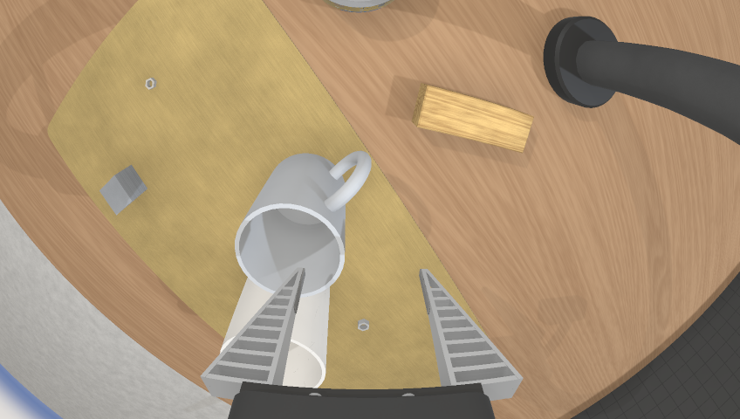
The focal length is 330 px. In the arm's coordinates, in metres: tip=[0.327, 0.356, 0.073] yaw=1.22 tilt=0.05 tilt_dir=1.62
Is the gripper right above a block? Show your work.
Block: pixel (471, 118)
Going straight down, the gripper lands at: (357, 192)
Gap right in the picture ≈ 0.092 m
Gap up in the picture ≈ 0.076 m
Picture right, in the arm's axes = (cos(yaw), sin(yaw)) = (cos(1.22), sin(1.22)) = (0.344, 0.939)
Picture up, in the arm's axes = (-sin(yaw), cos(yaw)) = (-0.939, 0.344)
Move = gap right × picture right + gap up × picture up = 0.092 × (0.344, 0.939) + 0.076 × (-0.939, 0.344) = (-0.040, 0.113) m
Target = tip + move = (0.327, 0.356) + (-0.040, 0.113) = (0.287, 0.469) m
Length of the move = √((-0.040)² + 0.113²) = 0.120 m
Lined up (within 0.02 m)? 0.120 ≥ 0.02, so no
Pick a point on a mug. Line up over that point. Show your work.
Mug: pixel (298, 230)
Going straight down, the gripper lands at: (357, 192)
Gap right in the picture ≈ -0.054 m
Gap up in the picture ≈ -0.030 m
Picture right, in the arm's axes = (cos(yaw), sin(yaw)) = (cos(1.22), sin(1.22)) = (0.344, 0.939)
Picture up, in the arm's axes = (-sin(yaw), cos(yaw)) = (-0.939, 0.344)
Move = gap right × picture right + gap up × picture up = -0.054 × (0.344, 0.939) + (-0.030) × (-0.939, 0.344) = (0.010, -0.061) m
Target = tip + move = (0.327, 0.356) + (0.010, -0.061) = (0.337, 0.295) m
Length of the move = √(0.010² + (-0.061)²) = 0.062 m
Already lined up (within 0.02 m)? 0.062 ≥ 0.02, so no
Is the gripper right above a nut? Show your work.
Nut: pixel (365, 323)
Going straight down, the gripper lands at: (357, 192)
Gap right in the picture ≈ 0.010 m
Gap up in the picture ≈ -0.160 m
Picture right, in the arm's axes = (cos(yaw), sin(yaw)) = (cos(1.22), sin(1.22)) = (0.344, 0.939)
Picture up, in the arm's axes = (-sin(yaw), cos(yaw)) = (-0.939, 0.344)
Move = gap right × picture right + gap up × picture up = 0.010 × (0.344, 0.939) + (-0.160) × (-0.939, 0.344) = (0.154, -0.046) m
Target = tip + move = (0.327, 0.356) + (0.154, -0.046) = (0.481, 0.310) m
Length of the move = √(0.154² + (-0.046)²) = 0.161 m
Lined up (within 0.02 m)? 0.161 ≥ 0.02, so no
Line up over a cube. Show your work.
Cube: pixel (123, 188)
Going straight down, the gripper lands at: (357, 192)
Gap right in the picture ≈ -0.224 m
Gap up in the picture ≈ 0.021 m
Picture right, in the arm's axes = (cos(yaw), sin(yaw)) = (cos(1.22), sin(1.22)) = (0.344, 0.939)
Picture up, in the arm's axes = (-sin(yaw), cos(yaw)) = (-0.939, 0.344)
Move = gap right × picture right + gap up × picture up = -0.224 × (0.344, 0.939) + 0.021 × (-0.939, 0.344) = (-0.097, -0.203) m
Target = tip + move = (0.327, 0.356) + (-0.097, -0.203) = (0.230, 0.153) m
Length of the move = √((-0.097)² + (-0.203)²) = 0.225 m
Already lined up (within 0.02 m)? 0.225 ≥ 0.02, so no
